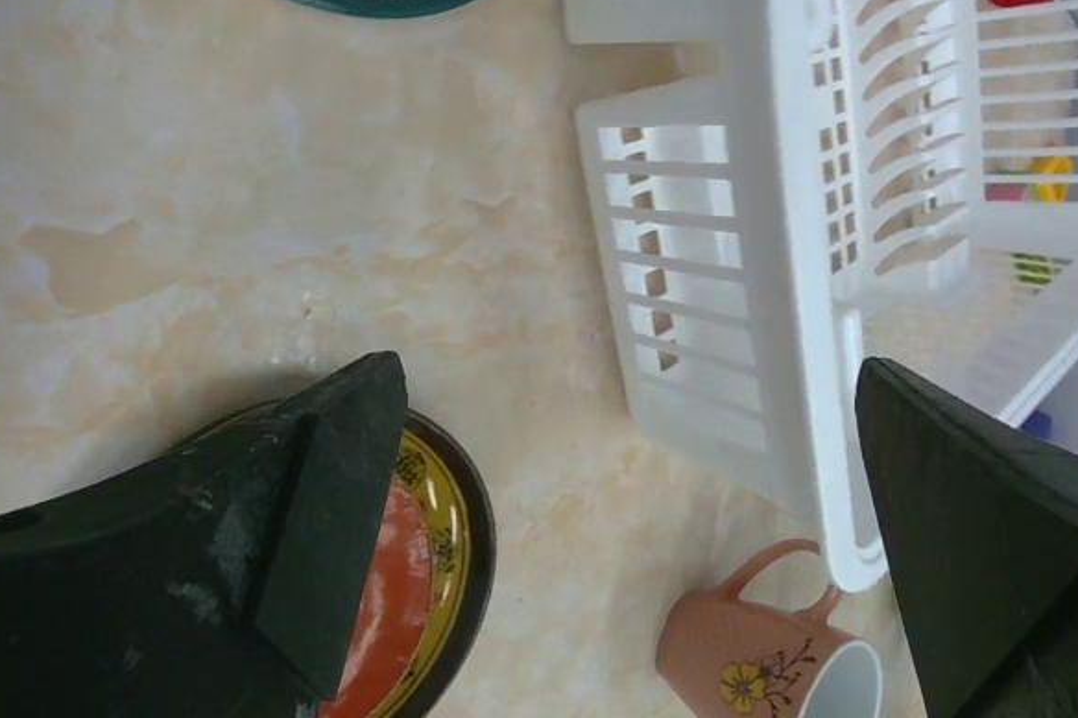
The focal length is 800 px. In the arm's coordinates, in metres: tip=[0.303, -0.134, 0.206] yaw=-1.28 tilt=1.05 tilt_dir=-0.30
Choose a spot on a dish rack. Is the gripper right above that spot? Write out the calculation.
Dish rack: at (874, 192)
Going straight down, the gripper lands at: (255, 303)
Offset right in the picture: about 0.389 m
Offset up in the picture: about 0.051 m
Picture right, in the arm's axes = (cos(yaw), sin(yaw)) = (cos(-1.28), sin(-1.28)) = (0.287, -0.958)
Picture up, in the arm's axes = (-sin(yaw), cos(yaw)) = (0.958, 0.287)
Move = offset right * picture right + offset up * picture up = 0.389 * (0.287, -0.958) + 0.051 * (0.958, 0.287) = (0.161, -0.358) m
Target = tip + move = (0.303, -0.134) + (0.161, -0.358) = (0.464, -0.492) m
Length of the move = sqrt(0.161^2 + (-0.358)^2) = 0.393 m
Lined up (within 0.02 m)? 0.393 >= 0.02, so no
